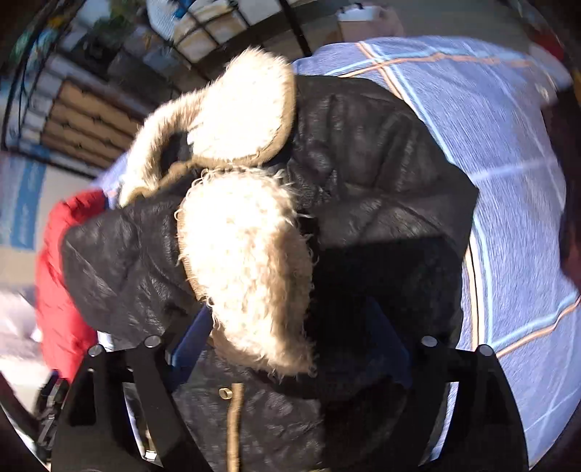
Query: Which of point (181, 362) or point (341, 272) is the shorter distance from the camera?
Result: point (181, 362)
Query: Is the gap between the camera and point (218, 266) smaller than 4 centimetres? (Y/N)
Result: N
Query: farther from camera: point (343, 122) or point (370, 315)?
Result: point (343, 122)
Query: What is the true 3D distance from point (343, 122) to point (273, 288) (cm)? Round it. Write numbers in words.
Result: twelve centimetres
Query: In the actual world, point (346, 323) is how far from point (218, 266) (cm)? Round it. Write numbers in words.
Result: seven centimetres
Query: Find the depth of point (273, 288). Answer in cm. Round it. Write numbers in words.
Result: nine centimetres
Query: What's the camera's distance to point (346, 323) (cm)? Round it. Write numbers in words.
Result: eleven centimetres
